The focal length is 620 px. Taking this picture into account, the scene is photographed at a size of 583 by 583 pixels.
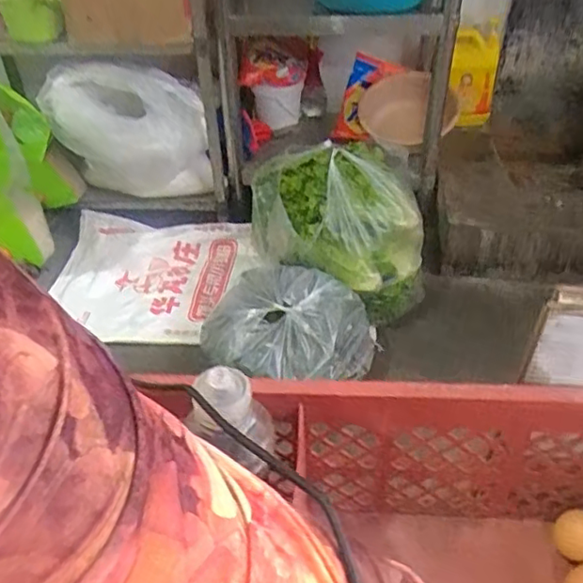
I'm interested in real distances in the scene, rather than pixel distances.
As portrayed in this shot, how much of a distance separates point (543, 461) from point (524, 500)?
5.8 centimetres

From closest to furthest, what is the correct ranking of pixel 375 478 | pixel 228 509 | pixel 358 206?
pixel 228 509 → pixel 375 478 → pixel 358 206

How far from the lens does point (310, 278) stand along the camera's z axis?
1.378 m

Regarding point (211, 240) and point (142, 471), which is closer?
point (142, 471)

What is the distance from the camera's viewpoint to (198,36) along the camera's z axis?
141.0 centimetres

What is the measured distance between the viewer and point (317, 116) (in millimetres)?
1983

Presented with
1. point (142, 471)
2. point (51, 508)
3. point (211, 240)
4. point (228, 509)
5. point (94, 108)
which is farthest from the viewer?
point (211, 240)

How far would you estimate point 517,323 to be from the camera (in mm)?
1639

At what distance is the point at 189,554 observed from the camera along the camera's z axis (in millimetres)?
222

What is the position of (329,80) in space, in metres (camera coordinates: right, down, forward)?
(0.115, -0.636, 1.855)

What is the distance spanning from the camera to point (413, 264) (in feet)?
4.835

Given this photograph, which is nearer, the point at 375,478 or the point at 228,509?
the point at 228,509

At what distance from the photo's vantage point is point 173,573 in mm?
218

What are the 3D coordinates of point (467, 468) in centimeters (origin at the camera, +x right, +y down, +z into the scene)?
(15.1, 15.2, 52.7)

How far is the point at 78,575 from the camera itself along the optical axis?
0.201m

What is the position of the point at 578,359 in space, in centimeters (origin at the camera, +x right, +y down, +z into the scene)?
(21.7, 5.2, 46.5)

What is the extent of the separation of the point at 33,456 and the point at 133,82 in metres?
1.433

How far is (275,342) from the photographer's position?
1256mm

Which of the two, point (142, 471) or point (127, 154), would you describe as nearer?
point (142, 471)

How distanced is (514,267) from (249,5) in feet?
3.209

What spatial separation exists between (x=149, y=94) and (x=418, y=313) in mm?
938

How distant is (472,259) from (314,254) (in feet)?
1.592

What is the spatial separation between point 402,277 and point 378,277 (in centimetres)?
7.1
